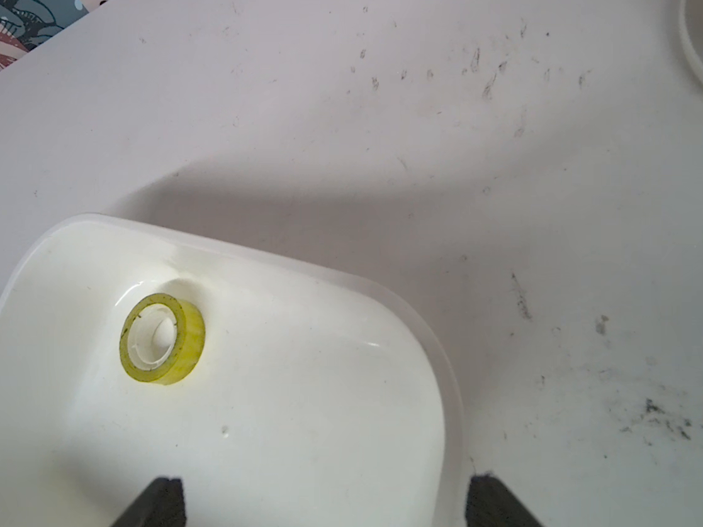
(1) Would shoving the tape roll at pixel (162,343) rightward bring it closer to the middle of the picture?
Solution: yes
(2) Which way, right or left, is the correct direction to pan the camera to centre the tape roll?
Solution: left
